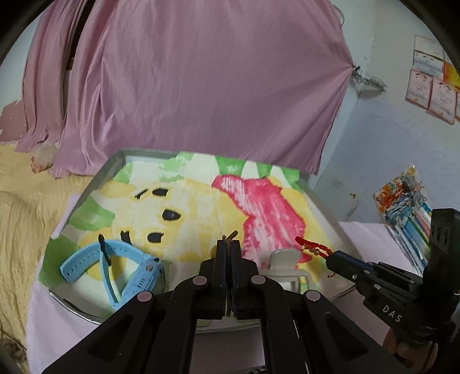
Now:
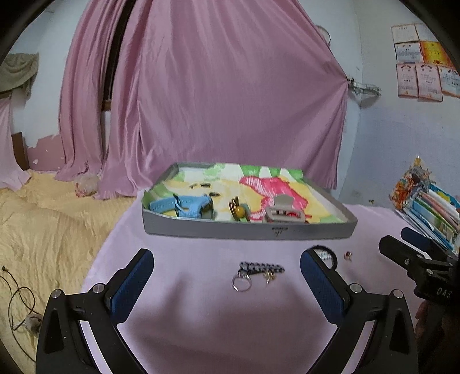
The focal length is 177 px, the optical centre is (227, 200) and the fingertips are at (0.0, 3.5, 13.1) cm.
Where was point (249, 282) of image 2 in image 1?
out of view
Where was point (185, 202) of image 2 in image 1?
[118, 250]
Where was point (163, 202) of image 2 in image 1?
[84, 255]
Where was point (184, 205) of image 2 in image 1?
[115, 254]
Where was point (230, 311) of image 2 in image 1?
out of view
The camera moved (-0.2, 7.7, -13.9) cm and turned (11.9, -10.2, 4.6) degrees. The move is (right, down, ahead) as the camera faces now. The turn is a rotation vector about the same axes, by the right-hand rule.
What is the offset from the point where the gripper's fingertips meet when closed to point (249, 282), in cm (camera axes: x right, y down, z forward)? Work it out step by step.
Same point in image 1: out of view, so can't triangulate
Depth by eye ≈ 17.3 cm
Right of the camera ≈ 2.3 cm
Down from the camera ≈ 8.6 cm
Offset = (right, down, depth) - fingertips = (2.3, 8.6, 17.3) - (0.0, 3.5, 13.1) = (2.3, 5.1, 4.2) cm
If I closed now, would that point be between the fingertips? no
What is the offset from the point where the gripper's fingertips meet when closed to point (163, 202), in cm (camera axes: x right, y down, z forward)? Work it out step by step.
Same point in image 1: (84, 255)
Lens distortion: too large to triangulate
Depth by eye ≈ 25.5 cm
Right of the camera ≈ -9.7 cm
Down from the camera ≈ 0.4 cm
Offset = (right, down, depth) - fingertips = (-9.7, 0.4, 25.5) - (0.0, 3.5, 13.1) = (-9.7, -3.1, 12.4) cm
If I closed now, would that point be between the fingertips? no
